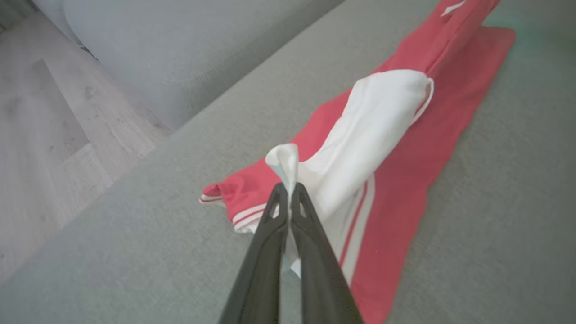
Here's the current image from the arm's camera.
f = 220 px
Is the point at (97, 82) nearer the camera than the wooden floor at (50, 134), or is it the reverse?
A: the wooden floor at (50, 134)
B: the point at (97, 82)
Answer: A
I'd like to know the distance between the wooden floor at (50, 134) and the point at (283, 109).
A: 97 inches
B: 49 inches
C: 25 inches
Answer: B
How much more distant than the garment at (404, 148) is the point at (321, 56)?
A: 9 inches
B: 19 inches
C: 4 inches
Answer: C
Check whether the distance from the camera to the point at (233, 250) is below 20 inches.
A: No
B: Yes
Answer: B
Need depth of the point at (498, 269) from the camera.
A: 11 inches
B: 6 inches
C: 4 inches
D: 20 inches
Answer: B
